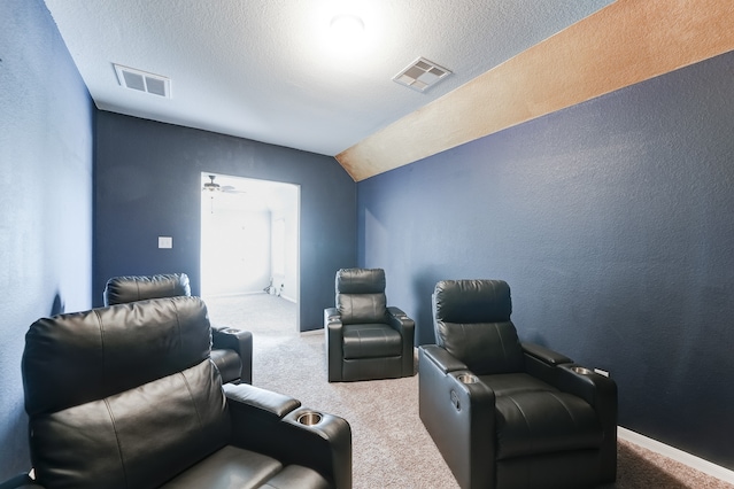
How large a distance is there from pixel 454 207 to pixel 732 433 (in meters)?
2.43

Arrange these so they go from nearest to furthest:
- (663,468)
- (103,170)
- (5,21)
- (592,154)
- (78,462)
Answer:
(78,462)
(5,21)
(663,468)
(592,154)
(103,170)

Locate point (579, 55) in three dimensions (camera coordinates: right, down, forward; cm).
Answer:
(143, -127, 191)

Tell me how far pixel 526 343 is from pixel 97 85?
4203mm

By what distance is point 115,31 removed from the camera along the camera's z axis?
187cm

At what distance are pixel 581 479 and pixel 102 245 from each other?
440cm

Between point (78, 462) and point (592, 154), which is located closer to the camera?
point (78, 462)

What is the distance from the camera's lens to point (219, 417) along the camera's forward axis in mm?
1270

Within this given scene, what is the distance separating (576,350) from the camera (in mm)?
2182

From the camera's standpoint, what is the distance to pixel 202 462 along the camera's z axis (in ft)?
3.82

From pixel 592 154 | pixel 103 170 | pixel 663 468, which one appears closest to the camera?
pixel 663 468

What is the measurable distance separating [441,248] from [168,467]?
2890mm

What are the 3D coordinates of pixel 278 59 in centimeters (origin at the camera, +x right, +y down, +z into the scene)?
(-66, -138, 212)

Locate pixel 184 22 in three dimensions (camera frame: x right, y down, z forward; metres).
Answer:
(-1.15, -1.40, 1.79)

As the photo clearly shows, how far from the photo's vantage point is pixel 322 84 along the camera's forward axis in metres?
2.46

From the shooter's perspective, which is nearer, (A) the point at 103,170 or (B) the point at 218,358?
(B) the point at 218,358

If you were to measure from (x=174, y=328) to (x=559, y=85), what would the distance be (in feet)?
9.64

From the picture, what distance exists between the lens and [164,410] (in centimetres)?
115

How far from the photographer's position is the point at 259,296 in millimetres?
7459

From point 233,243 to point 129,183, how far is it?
469cm

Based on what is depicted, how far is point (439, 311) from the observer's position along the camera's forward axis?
2.19 meters

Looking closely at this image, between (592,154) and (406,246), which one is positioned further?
(406,246)

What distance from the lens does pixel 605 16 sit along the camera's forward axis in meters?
1.66
